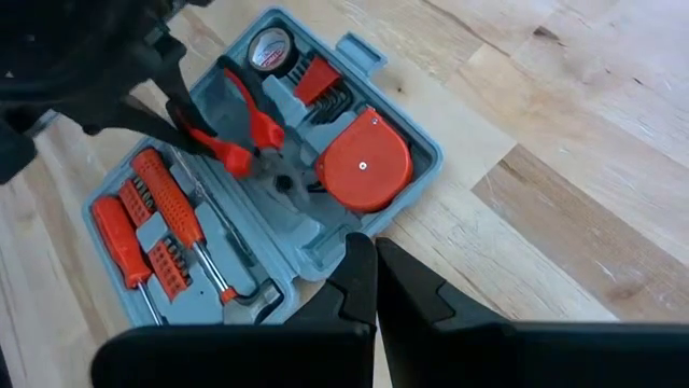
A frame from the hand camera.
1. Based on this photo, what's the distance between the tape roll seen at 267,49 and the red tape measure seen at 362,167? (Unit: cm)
13.1
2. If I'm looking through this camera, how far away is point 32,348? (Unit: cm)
32.1
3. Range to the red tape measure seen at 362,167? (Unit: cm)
22.1
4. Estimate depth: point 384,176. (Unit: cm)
21.6
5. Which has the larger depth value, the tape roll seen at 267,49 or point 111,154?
point 111,154
